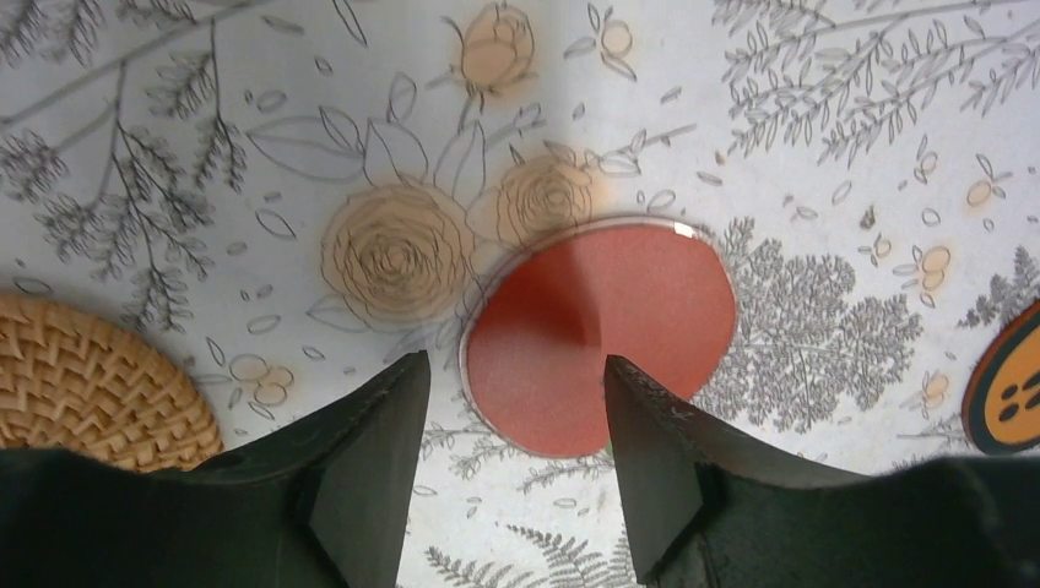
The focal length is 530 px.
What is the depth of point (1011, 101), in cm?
15.9
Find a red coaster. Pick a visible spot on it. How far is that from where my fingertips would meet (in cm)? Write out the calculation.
Where the fingertips would meet: at (514, 366), depth: about 14.9 cm
Red coaster: at (601, 331), depth: about 16.0 cm
Forward = object depth - fingertip depth = 16.0 - 14.9 = 1.1 cm
Right of the fingertips: about 2.6 cm
Down from the fingertips: about -0.9 cm
Total distance = sqrt(forward^2 + right^2 + down^2) = sqrt(1.1^2 + 2.6^2 + (-0.9)^2) = 3.0 cm
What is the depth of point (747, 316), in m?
0.171
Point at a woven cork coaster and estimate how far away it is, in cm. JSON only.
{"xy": [86, 380], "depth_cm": 13.0}
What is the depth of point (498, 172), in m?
0.135
